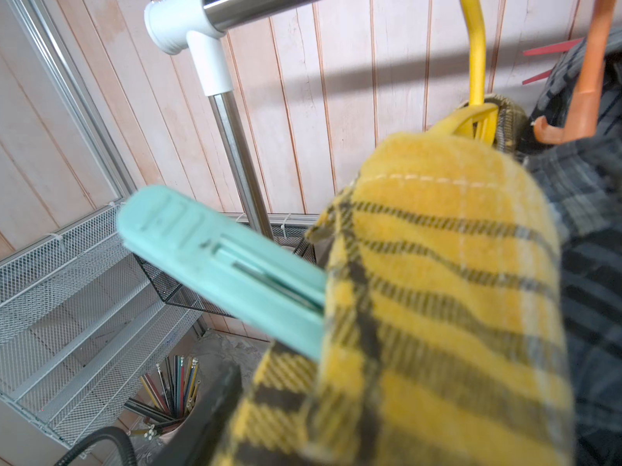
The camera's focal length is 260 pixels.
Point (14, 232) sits forty-seven centimetres from the camera.
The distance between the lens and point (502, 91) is thirty-three centimetres.
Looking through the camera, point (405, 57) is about thirty-five centimetres away.
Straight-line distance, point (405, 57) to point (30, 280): sixty-seven centimetres.
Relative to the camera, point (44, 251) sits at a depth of forty-eight centimetres.
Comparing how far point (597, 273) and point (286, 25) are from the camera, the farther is point (286, 25).
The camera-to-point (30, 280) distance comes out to forty-four centimetres.
